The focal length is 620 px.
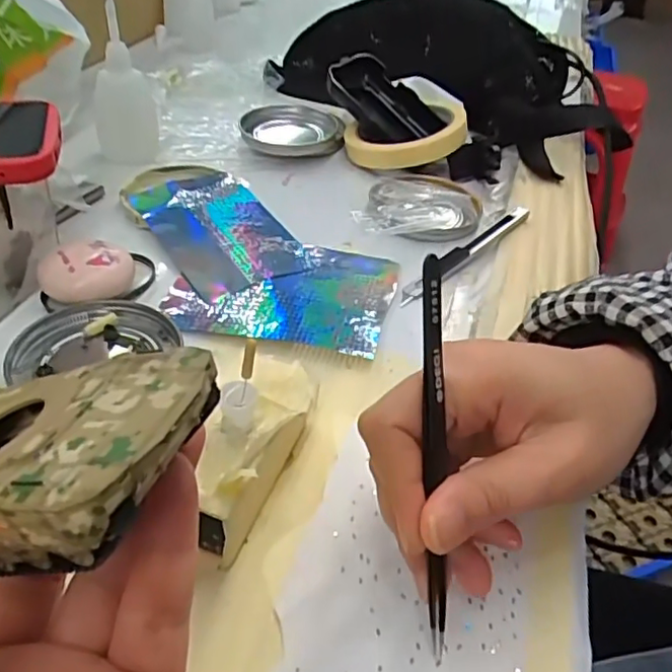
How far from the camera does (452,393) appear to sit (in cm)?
20.5

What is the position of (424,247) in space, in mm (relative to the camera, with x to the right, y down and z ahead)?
(58, -58, 413)

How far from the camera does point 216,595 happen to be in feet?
0.732

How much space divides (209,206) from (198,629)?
270 millimetres

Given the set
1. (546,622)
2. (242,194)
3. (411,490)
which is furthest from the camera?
(242,194)

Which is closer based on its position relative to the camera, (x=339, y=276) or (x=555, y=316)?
(x=555, y=316)

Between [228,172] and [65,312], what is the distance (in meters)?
0.178

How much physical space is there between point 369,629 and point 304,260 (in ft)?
0.718

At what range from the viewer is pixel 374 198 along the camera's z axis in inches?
17.10

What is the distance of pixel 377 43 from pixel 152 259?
38.8cm

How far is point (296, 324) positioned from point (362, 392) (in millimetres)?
53

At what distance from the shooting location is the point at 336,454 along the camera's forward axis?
0.904 feet

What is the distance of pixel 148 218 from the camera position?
0.400 metres

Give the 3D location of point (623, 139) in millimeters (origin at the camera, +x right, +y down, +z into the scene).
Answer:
(239, -163, 516)

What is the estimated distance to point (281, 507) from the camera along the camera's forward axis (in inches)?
9.96

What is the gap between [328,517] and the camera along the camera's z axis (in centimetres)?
25.1

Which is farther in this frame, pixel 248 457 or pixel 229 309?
pixel 229 309

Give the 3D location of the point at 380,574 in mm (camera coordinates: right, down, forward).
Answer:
(17, 89, 233)

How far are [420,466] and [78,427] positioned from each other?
0.112 m

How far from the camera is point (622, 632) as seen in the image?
0.403m

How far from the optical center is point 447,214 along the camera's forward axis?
44.1 centimetres

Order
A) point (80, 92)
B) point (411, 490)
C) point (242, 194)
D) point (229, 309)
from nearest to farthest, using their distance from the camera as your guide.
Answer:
point (411, 490), point (229, 309), point (242, 194), point (80, 92)
